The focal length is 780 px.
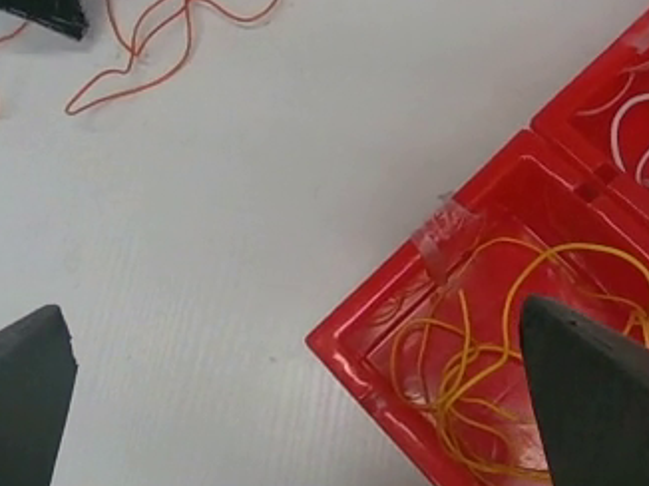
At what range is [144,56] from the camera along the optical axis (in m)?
0.42

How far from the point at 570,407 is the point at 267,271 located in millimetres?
268

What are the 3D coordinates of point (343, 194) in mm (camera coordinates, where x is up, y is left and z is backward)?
(24, -9, -386)

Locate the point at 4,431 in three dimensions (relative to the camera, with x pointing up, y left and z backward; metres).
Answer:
(-0.027, 0.047, -0.112)

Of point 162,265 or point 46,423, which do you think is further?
point 162,265

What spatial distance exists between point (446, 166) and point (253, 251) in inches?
4.10

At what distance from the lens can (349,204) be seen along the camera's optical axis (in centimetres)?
38.5

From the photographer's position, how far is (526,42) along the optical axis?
0.39 meters

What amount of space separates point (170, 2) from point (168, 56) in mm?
33

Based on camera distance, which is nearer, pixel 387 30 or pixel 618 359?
pixel 618 359

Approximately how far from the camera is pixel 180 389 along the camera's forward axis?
37.6 cm

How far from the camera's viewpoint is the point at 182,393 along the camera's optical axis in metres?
0.38

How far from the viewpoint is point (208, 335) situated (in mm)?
380

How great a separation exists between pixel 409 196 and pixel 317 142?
5.5 centimetres

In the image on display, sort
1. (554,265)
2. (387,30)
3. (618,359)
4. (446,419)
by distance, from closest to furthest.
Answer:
(618,359) < (446,419) < (554,265) < (387,30)

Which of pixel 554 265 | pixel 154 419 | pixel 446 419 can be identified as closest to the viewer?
pixel 446 419

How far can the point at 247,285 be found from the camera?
1.257ft

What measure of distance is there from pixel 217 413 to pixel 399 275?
5.11 inches

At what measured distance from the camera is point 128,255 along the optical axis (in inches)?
15.58

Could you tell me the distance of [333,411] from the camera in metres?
0.36

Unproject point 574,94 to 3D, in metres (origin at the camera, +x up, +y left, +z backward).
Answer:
(0.057, -0.096, -0.299)

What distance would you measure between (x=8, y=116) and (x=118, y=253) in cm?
10.7

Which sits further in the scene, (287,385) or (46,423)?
(287,385)
